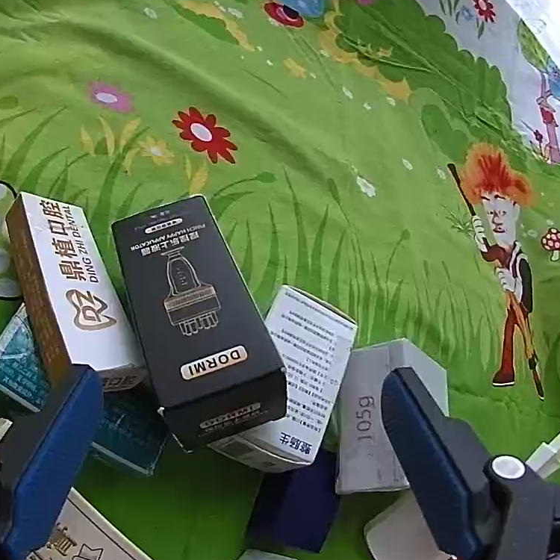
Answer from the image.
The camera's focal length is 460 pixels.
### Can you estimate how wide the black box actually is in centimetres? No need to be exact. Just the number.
4

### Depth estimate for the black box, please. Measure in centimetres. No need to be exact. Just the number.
13

